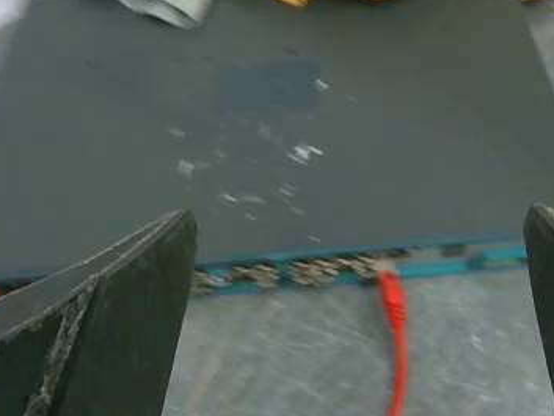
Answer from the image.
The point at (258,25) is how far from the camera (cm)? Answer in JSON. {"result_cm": 51.4}
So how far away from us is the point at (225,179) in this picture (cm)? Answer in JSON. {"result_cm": 42.9}
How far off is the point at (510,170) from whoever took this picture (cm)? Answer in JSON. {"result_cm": 40.3}
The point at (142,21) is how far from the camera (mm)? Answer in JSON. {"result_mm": 533}
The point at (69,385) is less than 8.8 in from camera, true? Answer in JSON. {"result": true}
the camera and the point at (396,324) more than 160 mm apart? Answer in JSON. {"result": true}
